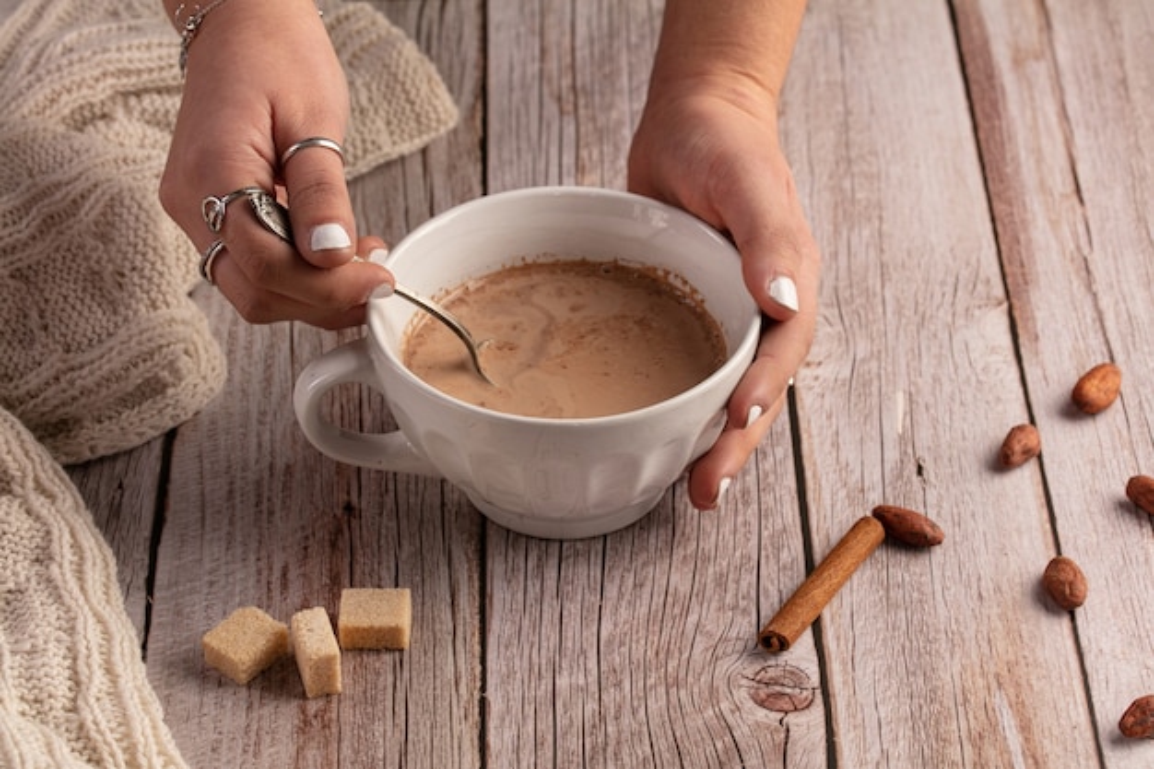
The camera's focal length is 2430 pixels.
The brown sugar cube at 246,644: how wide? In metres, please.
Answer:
0.021 m
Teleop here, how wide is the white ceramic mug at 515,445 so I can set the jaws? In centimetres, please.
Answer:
11.1 cm
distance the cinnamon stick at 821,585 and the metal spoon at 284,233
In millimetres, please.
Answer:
200 mm
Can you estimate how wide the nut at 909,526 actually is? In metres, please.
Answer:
0.011 m
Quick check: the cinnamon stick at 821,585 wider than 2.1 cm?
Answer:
no
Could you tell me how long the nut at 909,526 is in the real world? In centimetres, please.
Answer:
2.4 cm
